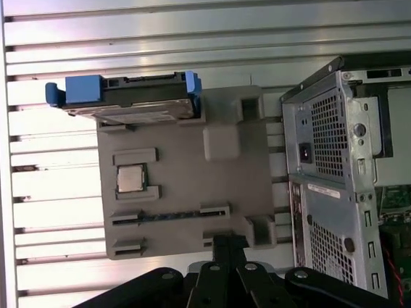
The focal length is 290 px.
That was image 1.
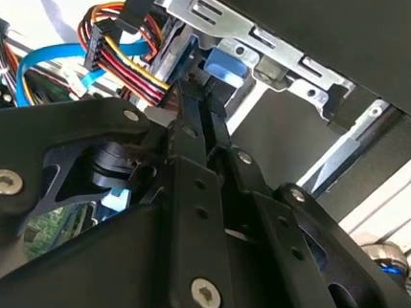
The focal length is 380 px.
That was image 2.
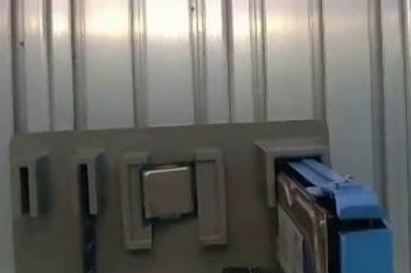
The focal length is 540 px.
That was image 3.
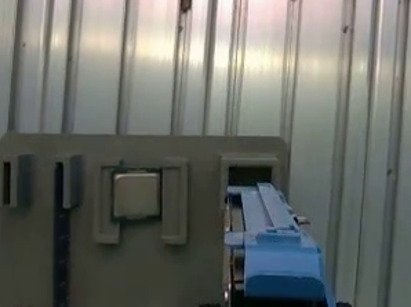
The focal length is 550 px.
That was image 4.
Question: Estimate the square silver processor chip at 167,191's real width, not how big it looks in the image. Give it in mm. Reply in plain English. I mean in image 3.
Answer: Width-wise, the square silver processor chip at 167,191 comes in at 32 mm.

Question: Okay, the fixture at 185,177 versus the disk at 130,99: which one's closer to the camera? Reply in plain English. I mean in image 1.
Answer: Between the fixture at 185,177 and the disk at 130,99, the one more in the foreground is the disk.

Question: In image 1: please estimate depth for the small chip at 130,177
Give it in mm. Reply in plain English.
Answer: The z-distance from the camera to the small chip at 130,177 is 357 mm.

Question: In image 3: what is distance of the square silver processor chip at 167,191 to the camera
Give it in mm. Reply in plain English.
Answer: The camera is separated from the square silver processor chip at 167,191 by 342 mm.

